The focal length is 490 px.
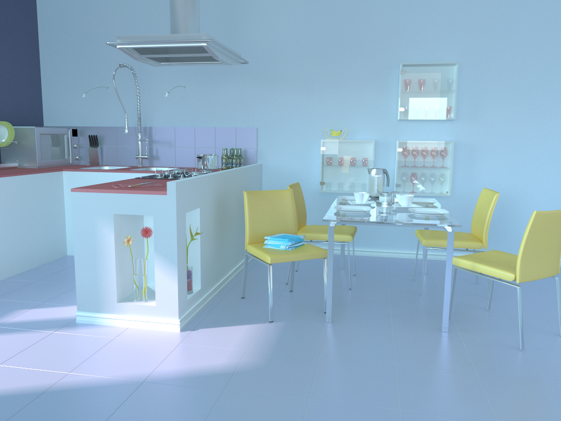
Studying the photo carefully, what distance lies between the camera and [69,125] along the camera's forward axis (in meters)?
4.71

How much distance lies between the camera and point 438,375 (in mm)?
2150

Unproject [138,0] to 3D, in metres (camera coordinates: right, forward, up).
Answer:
(-1.29, 4.41, 1.90)

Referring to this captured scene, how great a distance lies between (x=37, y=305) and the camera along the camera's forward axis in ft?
9.76

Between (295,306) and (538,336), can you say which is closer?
(538,336)

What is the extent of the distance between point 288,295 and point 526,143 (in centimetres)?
237

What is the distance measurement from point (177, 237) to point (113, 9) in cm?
294

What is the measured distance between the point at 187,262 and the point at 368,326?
3.57 feet

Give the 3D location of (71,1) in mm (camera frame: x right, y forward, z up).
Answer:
(-1948, 4529, 1948)

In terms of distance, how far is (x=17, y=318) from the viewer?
276cm

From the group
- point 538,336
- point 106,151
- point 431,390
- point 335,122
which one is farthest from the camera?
point 106,151

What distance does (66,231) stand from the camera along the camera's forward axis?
4.20m

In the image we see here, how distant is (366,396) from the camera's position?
77.5 inches

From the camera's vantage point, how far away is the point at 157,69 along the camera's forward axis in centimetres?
447

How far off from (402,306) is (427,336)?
457 mm

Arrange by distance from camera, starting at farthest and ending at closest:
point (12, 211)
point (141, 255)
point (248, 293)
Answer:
point (12, 211) > point (248, 293) > point (141, 255)

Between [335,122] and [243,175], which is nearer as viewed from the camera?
[243,175]

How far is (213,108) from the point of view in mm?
4418

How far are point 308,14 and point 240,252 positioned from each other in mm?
2106

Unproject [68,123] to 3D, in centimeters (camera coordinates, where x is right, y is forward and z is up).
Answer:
(-206, 471, 85)

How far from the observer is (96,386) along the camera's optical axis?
6.63 ft

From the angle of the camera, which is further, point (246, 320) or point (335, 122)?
point (335, 122)

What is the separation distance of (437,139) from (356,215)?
1674 millimetres
